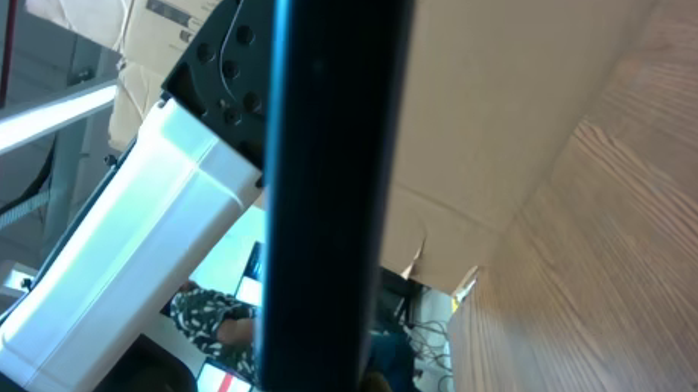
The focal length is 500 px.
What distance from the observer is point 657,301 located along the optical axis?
1.386 feet

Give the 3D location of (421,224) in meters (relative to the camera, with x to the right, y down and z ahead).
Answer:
(0.124, 0.048, 0.837)

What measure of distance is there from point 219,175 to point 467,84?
0.606 metres

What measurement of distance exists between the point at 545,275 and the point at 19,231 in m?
4.218

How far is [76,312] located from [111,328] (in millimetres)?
19

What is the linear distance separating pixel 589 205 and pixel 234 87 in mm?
539

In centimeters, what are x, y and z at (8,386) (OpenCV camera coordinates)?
(-17.6, 9.9, 25.0)

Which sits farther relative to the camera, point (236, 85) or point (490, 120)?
point (490, 120)

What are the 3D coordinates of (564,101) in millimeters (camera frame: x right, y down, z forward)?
(322, -141, 735)

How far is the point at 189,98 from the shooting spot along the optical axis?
0.663 feet

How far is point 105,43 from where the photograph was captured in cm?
76.3

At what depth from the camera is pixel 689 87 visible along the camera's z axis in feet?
1.722

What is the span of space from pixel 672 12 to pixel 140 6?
0.731 metres

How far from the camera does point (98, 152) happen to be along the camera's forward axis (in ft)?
12.209

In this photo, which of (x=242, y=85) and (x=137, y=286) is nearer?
(x=242, y=85)

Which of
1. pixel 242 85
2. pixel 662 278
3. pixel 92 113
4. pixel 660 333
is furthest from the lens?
pixel 92 113

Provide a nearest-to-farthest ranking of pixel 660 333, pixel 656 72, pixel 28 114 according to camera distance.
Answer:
1. pixel 660 333
2. pixel 656 72
3. pixel 28 114

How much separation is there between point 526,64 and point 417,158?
21.3 cm

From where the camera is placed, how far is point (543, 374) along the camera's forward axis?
53.0 cm

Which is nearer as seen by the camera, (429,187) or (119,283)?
(119,283)

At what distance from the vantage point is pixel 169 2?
735 mm

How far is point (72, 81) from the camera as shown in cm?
348.4

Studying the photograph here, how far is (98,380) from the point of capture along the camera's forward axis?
0.844ft
